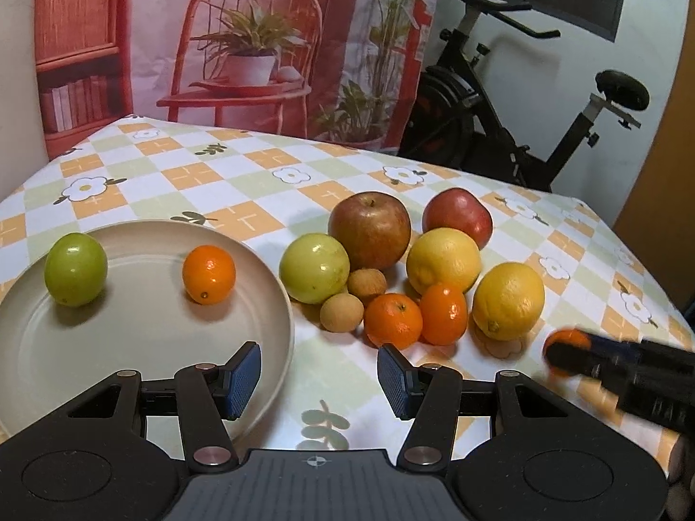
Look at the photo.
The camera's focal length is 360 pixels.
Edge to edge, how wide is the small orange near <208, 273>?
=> Best guess: 3.4cm.
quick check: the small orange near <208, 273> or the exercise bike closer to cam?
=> The small orange is nearer.
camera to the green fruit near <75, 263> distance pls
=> About 18.7cm.
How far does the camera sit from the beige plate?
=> The camera is 17.2cm from the beige plate.
